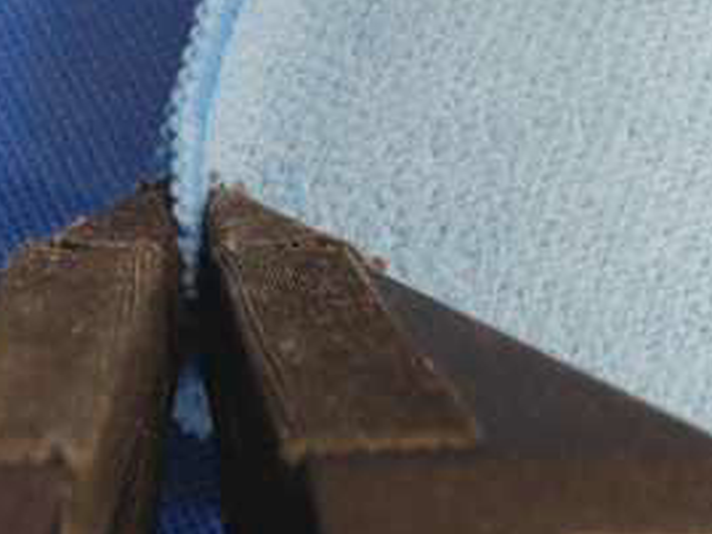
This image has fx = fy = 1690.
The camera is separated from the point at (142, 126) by 18.2 cm.
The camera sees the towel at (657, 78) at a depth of 18.2 cm.
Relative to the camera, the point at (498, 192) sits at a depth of 17.8 cm.
